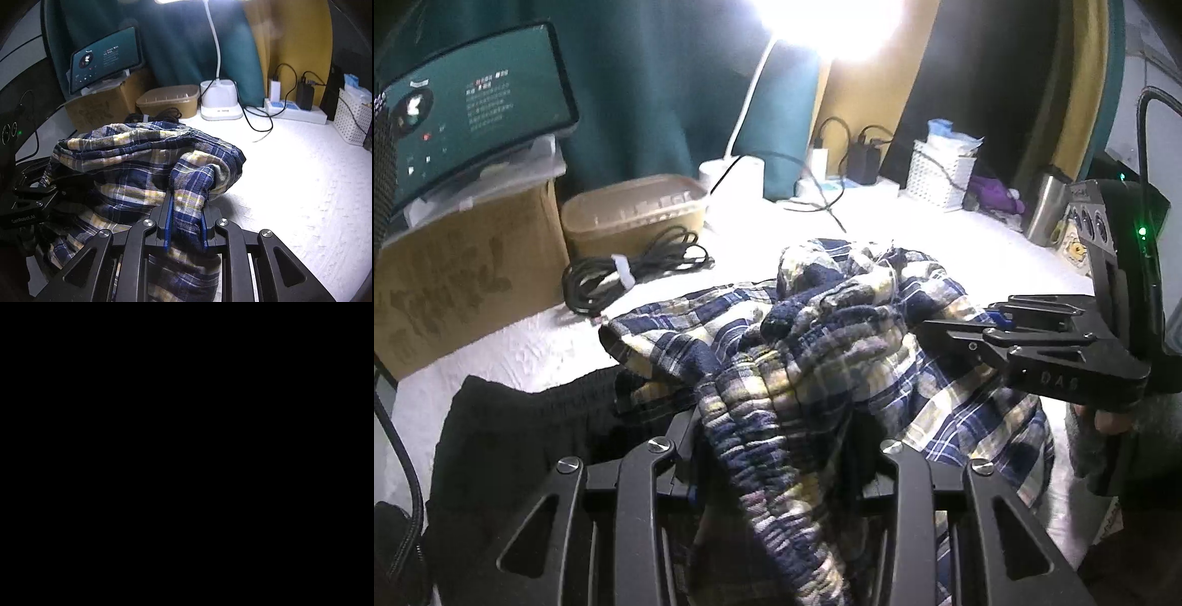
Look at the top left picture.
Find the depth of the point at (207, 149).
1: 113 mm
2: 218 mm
1
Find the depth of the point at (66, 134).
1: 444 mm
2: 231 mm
1
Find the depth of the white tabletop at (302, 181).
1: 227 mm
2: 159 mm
2
